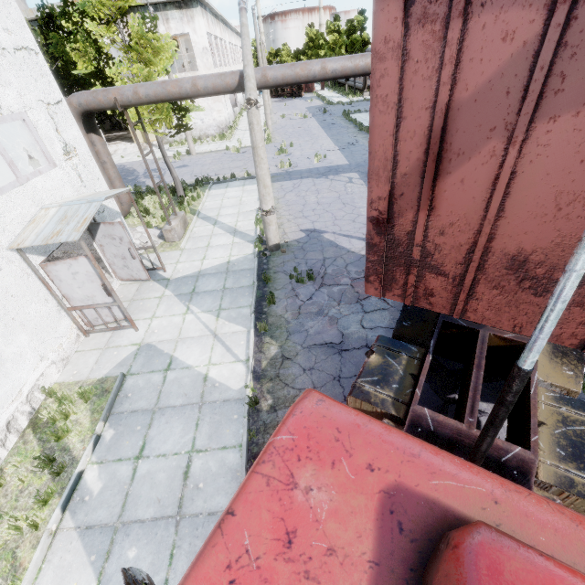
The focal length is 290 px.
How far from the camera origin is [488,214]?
7.54 feet

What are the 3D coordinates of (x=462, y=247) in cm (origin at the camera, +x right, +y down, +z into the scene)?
(151, -40, 261)

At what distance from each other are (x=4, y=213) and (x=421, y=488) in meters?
8.93

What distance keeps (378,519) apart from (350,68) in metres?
11.3

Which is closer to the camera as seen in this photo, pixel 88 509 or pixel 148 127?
pixel 88 509

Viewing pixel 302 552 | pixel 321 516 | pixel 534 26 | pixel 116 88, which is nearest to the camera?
pixel 302 552

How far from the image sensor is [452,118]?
2.05m

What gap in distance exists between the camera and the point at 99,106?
9391 millimetres

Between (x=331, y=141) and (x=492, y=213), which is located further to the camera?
(x=331, y=141)

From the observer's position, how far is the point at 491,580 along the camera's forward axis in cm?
104

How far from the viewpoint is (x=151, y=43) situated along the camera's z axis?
12312mm

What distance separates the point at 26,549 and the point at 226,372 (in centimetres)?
408

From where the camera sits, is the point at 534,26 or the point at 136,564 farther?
the point at 136,564

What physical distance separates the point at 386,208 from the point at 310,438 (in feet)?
6.74

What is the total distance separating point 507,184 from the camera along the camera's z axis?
2135 millimetres

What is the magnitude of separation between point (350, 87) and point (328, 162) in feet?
139

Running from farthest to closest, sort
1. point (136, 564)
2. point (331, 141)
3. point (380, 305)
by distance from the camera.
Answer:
1. point (331, 141)
2. point (380, 305)
3. point (136, 564)

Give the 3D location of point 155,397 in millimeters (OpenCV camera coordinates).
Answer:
(-3044, 2331, 6516)

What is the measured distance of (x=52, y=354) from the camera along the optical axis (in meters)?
7.18

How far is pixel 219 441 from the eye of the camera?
18.4ft

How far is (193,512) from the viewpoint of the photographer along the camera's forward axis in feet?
15.6

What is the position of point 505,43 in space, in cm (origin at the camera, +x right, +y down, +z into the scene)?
(124, -145, 170)

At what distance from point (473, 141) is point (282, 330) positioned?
6176 millimetres
